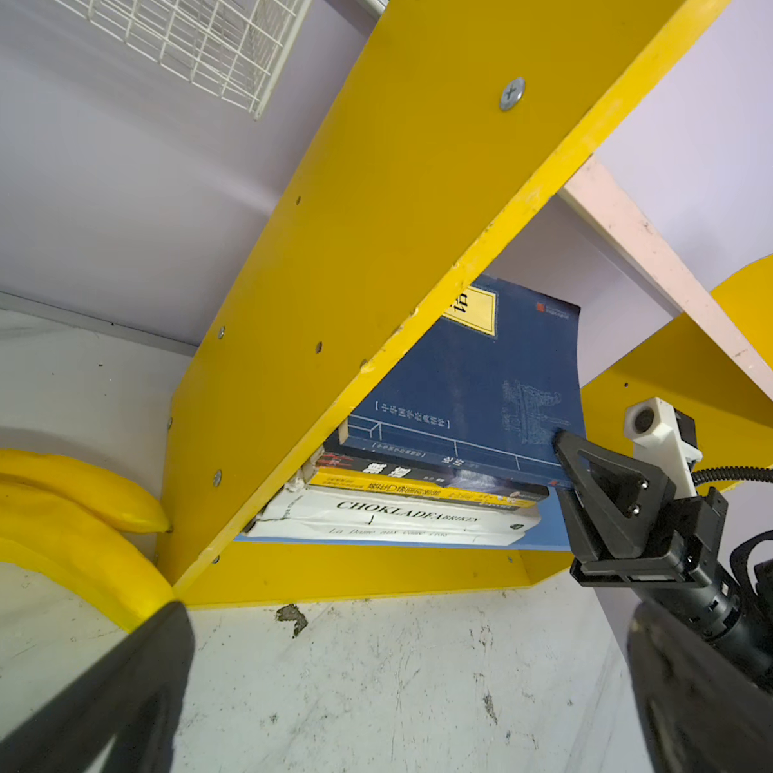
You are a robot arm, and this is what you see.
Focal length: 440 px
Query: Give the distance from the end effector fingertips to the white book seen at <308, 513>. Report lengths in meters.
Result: 0.196
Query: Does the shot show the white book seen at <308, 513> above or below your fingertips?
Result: above
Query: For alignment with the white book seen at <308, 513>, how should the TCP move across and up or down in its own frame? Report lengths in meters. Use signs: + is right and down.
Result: -0.069, 0.107
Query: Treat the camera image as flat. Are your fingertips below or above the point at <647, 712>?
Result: above
